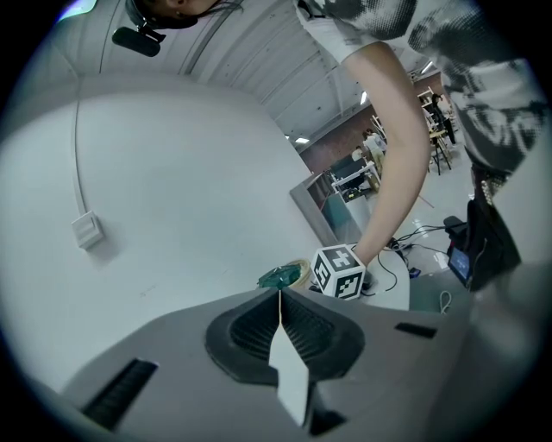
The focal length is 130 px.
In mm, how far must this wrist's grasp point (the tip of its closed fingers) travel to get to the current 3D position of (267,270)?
570

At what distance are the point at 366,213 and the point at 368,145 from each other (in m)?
2.865

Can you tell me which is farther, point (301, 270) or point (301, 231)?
point (301, 231)

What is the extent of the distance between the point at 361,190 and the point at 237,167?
364.8 centimetres

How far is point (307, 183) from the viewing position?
114.2 cm

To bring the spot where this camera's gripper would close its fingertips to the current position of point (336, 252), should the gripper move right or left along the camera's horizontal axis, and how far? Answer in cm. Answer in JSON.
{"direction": "right", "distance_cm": 9.8}

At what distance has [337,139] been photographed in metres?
4.305

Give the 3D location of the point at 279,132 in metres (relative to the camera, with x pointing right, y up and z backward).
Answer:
(0.018, 1.214, -1.579)

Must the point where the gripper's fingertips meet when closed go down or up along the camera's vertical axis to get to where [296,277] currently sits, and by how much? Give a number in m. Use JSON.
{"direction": "down", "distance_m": 0.120}

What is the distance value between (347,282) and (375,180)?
3.983 metres

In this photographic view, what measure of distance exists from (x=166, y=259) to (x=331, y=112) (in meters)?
5.249

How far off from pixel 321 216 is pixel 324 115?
14.047 feet

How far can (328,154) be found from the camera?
177.59 inches

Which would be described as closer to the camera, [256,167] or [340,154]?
[256,167]

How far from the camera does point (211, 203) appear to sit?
56.2 cm

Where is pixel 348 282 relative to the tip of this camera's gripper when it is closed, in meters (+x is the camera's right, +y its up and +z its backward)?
(0.105, -0.045, -0.071)

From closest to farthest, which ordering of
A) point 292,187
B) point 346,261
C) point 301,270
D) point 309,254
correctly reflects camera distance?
1. point 346,261
2. point 301,270
3. point 309,254
4. point 292,187

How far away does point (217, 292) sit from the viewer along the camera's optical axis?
1.437ft

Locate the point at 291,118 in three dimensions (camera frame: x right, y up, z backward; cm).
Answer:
(37.5, 270.5, -290.4)

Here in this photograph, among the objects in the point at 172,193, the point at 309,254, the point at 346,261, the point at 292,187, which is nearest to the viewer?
the point at 346,261

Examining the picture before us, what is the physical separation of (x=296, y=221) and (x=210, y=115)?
107.2 centimetres

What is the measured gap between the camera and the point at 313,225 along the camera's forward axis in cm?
113.0

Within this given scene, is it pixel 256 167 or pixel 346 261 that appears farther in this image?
pixel 256 167

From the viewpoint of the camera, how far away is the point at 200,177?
1.849 ft

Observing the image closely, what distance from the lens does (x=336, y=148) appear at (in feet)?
14.324

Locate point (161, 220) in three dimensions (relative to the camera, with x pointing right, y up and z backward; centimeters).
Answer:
(-42.7, 0.2, -38.6)

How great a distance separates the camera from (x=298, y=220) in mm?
1038
